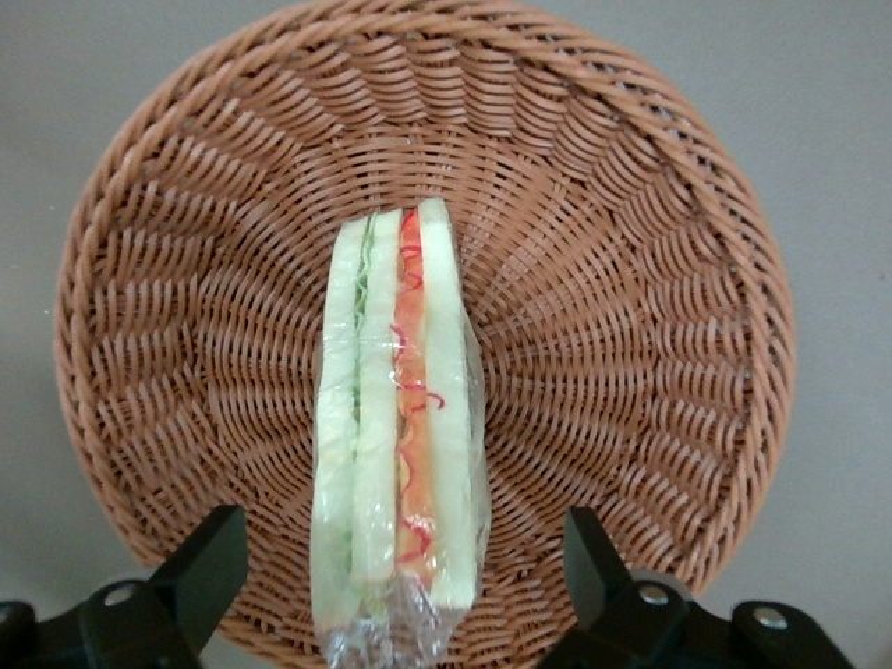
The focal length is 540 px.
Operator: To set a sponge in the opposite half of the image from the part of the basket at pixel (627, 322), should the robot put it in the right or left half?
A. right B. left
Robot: B
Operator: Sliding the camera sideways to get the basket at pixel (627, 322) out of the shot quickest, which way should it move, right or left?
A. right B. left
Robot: B
